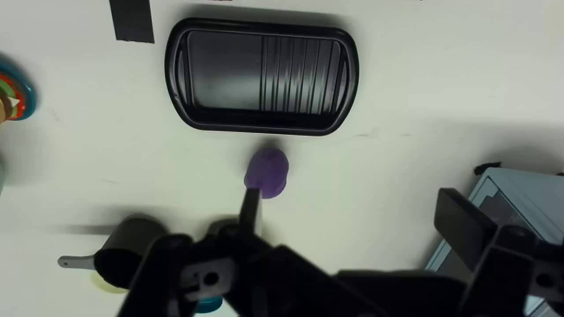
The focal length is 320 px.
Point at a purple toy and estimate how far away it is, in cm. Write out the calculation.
Position in the image: (269, 165)
Edges: (248, 166), (286, 178)
Size in pixels = √((286 - 248)² + (178 - 166)²) = 40 px
True size ≈ 6.2 cm
Distance = focal length · true size / size in pixels = 320 · 6.2 / 40 = 49.6 cm
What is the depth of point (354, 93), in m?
0.45
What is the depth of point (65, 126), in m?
0.49
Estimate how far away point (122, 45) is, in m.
0.43
